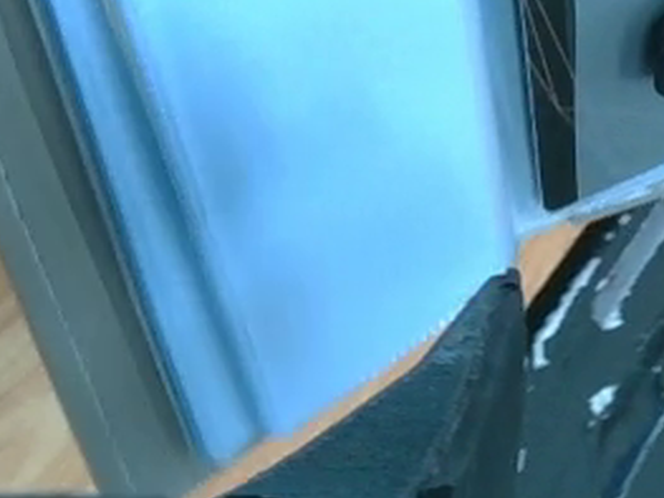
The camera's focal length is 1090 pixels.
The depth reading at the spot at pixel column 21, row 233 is 15.0 centimeters.
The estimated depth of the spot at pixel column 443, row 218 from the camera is 18.6 centimeters.
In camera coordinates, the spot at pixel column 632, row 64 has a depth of 19.1 centimeters.
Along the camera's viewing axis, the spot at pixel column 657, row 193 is 21.4 centimeters out.
